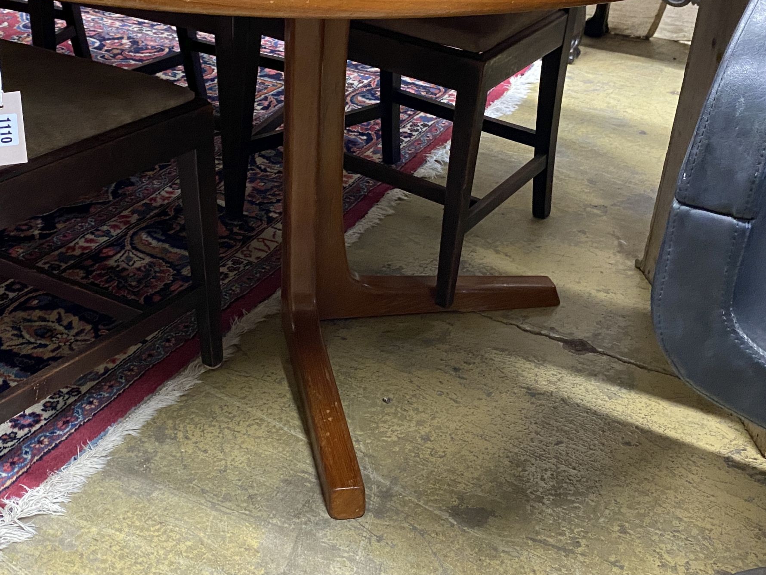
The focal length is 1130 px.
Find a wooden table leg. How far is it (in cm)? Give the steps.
Location: (328, 256)
Edge pixels: (312, 19), (362, 511)
Size in the image = sqrt((362 - 312)^2 + (511 - 19)^2) = 495 px
Physical size: about 62.4 cm
Depth = focal length * physical size / size in the image = 1130 * 62.4 / 495 = 142.4 cm
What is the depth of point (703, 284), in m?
0.877
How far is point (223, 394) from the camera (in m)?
1.450
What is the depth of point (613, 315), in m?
1.660
